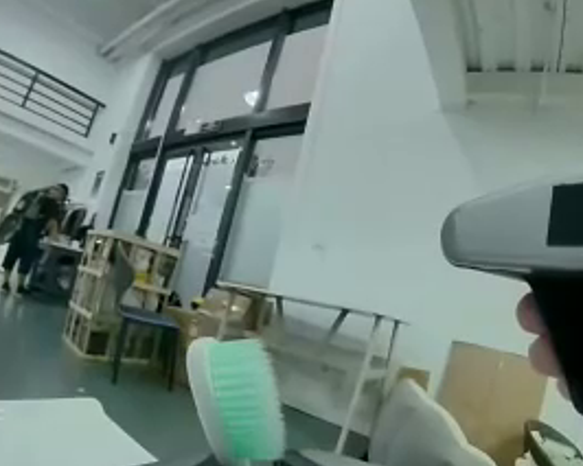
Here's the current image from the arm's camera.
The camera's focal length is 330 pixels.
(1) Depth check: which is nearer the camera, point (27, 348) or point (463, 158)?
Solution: point (27, 348)
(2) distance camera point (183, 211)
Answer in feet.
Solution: 12.6
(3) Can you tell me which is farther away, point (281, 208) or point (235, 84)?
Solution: point (235, 84)
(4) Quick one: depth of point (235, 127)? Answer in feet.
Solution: 12.1
